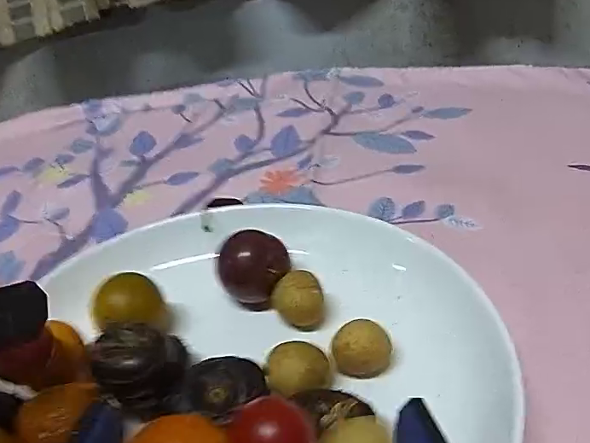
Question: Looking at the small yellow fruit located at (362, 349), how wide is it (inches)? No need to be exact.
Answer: 1 in.

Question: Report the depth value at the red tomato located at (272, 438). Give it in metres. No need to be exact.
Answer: 0.15 m.

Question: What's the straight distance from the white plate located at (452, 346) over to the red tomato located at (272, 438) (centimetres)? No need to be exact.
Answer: 10 cm.

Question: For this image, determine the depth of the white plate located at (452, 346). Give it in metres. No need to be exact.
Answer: 0.21 m.

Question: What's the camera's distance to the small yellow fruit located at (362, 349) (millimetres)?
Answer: 214 mm.

